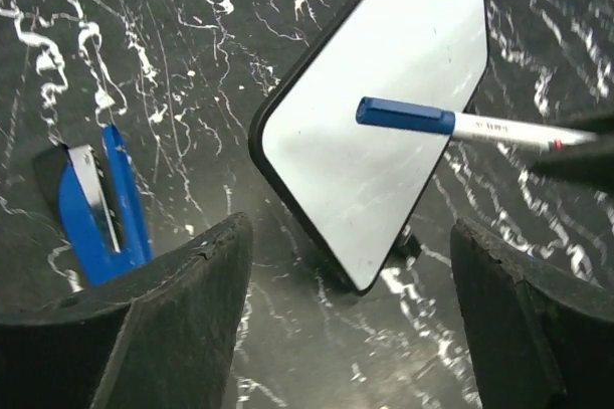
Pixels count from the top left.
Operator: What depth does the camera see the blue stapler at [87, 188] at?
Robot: 33.1 cm
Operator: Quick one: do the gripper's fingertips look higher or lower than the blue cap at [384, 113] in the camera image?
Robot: Lower
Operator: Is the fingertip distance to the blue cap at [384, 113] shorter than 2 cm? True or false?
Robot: False
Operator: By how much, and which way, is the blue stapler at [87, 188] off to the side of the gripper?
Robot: Left: 20.4 cm
